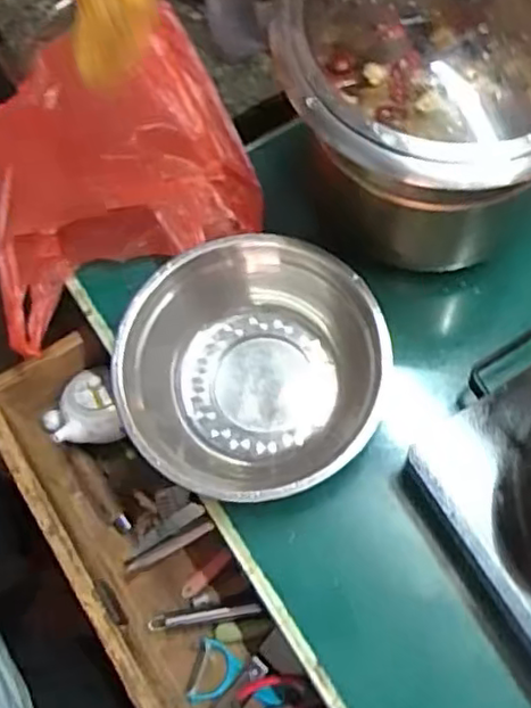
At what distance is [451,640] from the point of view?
0.607 metres

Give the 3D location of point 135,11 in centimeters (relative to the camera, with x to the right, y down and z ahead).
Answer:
(-8.0, -21.6, 47.8)

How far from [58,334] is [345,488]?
1.143 feet

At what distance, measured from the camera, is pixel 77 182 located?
26.37 inches

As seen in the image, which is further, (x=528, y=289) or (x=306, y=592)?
(x=528, y=289)

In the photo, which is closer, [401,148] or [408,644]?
[401,148]

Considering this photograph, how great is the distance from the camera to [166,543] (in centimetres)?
80.0

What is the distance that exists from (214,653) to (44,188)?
506 millimetres

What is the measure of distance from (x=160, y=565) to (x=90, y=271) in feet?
1.061

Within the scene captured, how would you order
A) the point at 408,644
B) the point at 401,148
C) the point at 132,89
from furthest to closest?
the point at 132,89 > the point at 408,644 > the point at 401,148

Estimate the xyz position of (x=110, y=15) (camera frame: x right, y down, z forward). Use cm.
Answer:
(-9.5, -21.3, 47.8)

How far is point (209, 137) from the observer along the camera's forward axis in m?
0.739

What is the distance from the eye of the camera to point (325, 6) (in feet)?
2.110

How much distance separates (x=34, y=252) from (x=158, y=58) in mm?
217

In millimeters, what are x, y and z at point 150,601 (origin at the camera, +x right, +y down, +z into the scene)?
(-121, 269, 779)

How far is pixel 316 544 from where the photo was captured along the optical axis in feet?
2.191

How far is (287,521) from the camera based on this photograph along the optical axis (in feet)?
2.229

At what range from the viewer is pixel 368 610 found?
0.650 meters

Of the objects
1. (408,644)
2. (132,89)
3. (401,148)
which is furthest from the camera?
(132,89)

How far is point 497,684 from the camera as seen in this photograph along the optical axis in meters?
0.579

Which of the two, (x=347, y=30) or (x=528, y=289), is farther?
(x=528, y=289)

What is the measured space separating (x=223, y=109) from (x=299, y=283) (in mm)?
226
